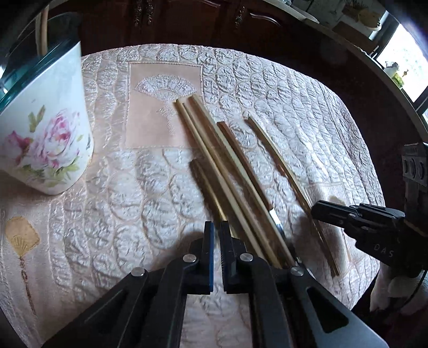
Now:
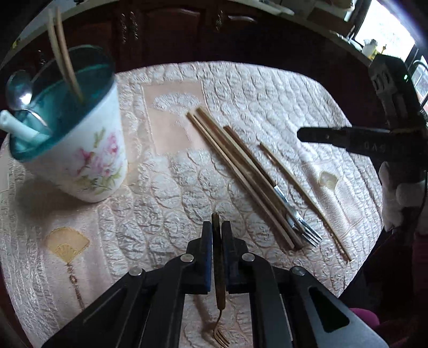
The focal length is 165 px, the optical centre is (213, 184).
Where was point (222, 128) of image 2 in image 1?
[216, 124]
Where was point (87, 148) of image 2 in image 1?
[21, 133]
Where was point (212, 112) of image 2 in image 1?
[207, 103]
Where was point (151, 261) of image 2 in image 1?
[95, 281]
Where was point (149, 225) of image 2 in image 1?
[96, 237]
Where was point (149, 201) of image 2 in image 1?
[102, 207]
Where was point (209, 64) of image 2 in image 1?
[214, 49]
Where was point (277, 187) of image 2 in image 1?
[273, 212]
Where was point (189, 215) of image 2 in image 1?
[147, 234]
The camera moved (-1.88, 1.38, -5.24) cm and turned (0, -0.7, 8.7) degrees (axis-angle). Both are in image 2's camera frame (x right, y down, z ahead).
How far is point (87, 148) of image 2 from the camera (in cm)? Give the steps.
In image 1: (21, 133)
Lens distortion: too large to triangulate
Depth by eye ≈ 9.0 cm
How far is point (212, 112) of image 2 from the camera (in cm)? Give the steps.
In image 1: (207, 103)
Lens distortion: too large to triangulate
Depth by eye ≈ 24.8 cm
